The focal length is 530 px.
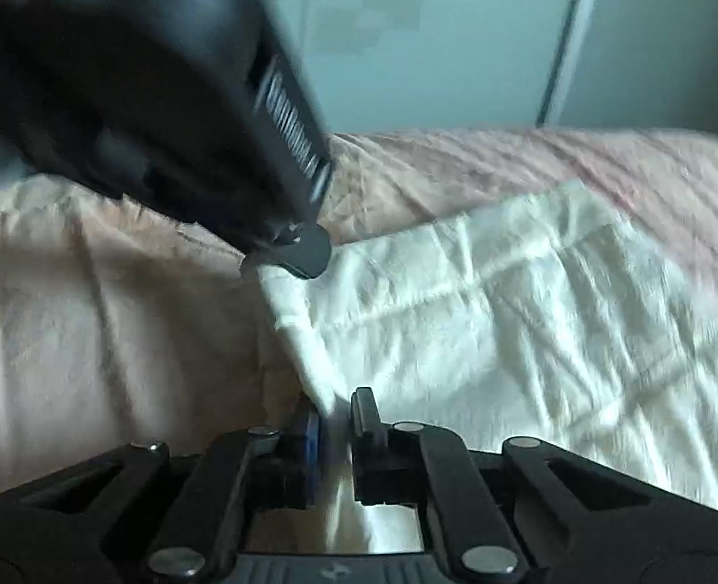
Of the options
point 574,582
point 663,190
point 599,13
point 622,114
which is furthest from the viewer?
point 622,114

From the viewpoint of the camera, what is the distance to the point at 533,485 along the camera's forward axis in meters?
0.076

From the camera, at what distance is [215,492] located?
0.232 ft

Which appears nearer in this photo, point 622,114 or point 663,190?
point 663,190

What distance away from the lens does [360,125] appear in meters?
0.732

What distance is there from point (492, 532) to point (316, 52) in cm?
67.1

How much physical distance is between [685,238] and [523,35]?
0.613 metres

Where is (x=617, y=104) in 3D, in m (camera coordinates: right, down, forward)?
(0.520, -0.370, 0.923)

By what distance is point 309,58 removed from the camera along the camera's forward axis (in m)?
0.638

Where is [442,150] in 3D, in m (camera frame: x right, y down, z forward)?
(0.052, -0.086, 0.314)

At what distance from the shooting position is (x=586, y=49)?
80.2cm

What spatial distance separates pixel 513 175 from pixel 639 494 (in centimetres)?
25.4

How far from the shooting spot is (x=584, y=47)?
79.7cm

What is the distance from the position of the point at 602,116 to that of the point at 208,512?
106.3 centimetres

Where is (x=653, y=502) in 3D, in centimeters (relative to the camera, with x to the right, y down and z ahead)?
(4.4, 3.2, 6.6)

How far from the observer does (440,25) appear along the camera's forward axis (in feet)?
2.199

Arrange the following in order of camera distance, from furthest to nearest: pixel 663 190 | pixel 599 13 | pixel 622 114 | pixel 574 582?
pixel 622 114
pixel 599 13
pixel 663 190
pixel 574 582

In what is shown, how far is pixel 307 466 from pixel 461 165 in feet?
0.791

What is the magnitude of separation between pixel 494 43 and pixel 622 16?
0.305 m

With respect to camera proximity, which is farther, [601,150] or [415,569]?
[601,150]

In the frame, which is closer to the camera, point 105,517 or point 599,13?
point 105,517

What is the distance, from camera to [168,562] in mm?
55

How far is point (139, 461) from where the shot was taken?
79 mm
